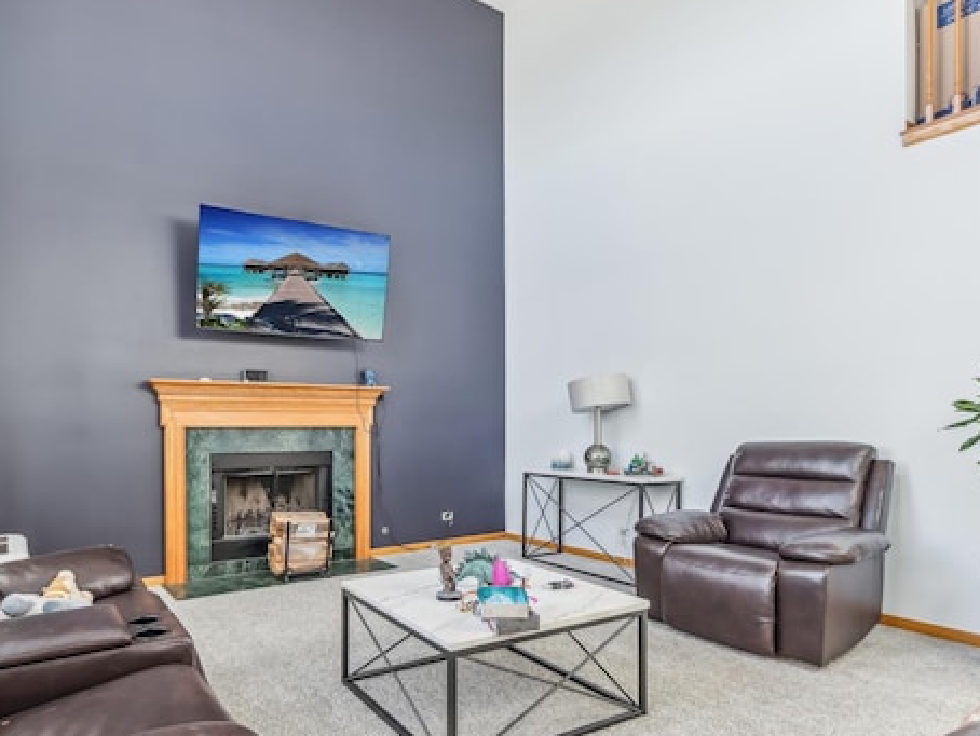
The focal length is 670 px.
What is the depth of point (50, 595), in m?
2.166
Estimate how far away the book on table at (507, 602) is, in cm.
218.8
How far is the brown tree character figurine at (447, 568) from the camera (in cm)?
261.1
